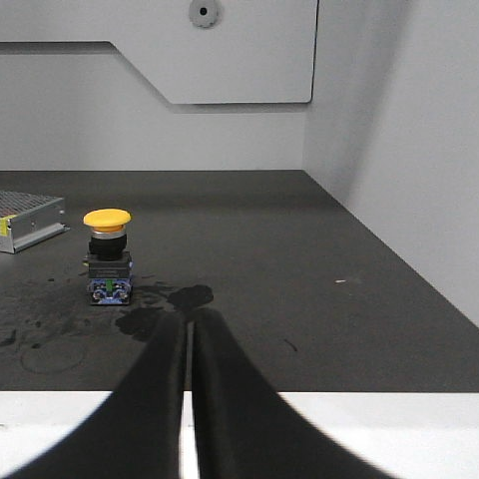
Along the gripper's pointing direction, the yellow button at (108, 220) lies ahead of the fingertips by 0.27 m.
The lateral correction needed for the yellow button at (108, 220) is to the left.
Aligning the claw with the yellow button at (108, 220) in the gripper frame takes 0.06 m left and 0.07 m down.
